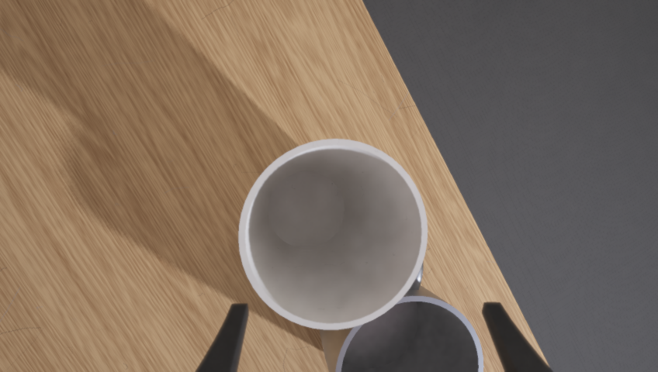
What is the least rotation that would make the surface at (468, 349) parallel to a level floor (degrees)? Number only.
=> 90
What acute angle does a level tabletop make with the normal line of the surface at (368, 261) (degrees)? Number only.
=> 6
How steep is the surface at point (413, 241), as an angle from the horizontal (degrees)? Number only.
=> 89
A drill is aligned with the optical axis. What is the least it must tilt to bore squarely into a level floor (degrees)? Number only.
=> 10
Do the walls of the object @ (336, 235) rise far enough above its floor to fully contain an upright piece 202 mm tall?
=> no
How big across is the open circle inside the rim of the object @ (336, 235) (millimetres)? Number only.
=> 83
